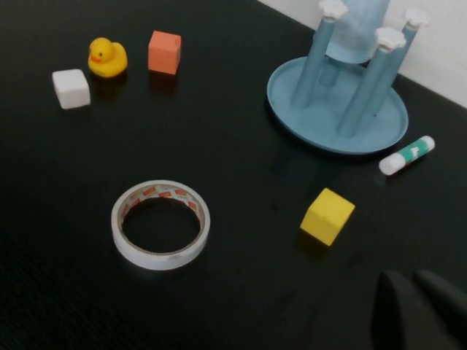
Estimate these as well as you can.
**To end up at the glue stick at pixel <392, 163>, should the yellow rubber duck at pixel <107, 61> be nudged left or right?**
right

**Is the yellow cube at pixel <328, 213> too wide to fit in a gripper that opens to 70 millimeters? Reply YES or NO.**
NO.

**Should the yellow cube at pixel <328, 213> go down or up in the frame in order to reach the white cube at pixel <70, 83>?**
up

